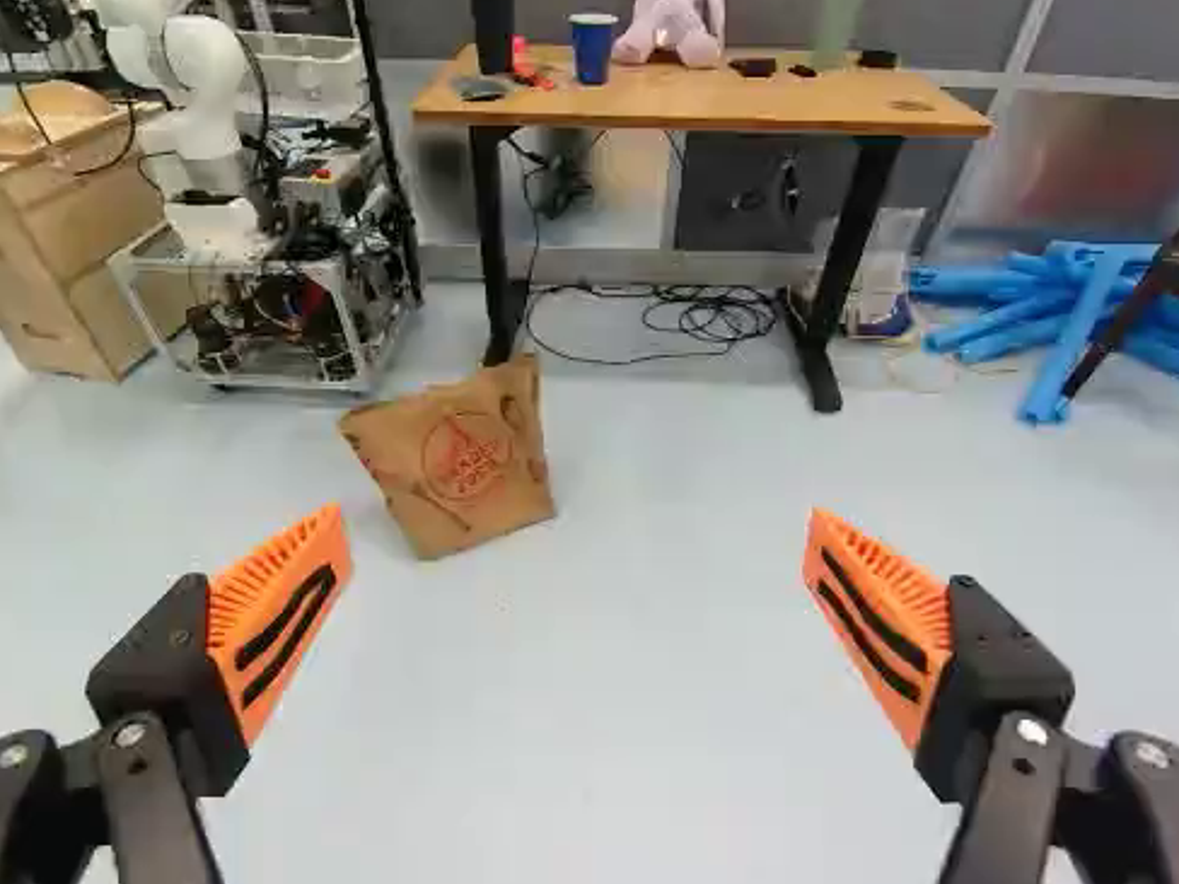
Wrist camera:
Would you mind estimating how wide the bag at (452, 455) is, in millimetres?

The bag at (452, 455): about 303 mm.

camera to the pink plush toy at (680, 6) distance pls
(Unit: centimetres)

Roughly 122.5 cm.

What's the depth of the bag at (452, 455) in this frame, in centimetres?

I'd say 108.6 cm.

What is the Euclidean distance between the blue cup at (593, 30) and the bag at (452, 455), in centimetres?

Around 84.7 cm.

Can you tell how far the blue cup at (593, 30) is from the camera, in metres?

1.089 m.

